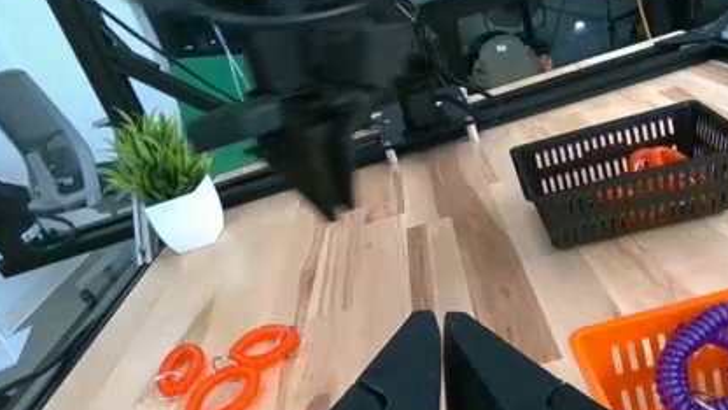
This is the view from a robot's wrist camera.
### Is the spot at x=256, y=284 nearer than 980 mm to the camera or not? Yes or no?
yes

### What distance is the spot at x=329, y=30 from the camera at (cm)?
~36.9 cm

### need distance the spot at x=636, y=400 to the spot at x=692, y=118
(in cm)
~29.1 cm

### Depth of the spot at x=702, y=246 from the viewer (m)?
~0.372 m

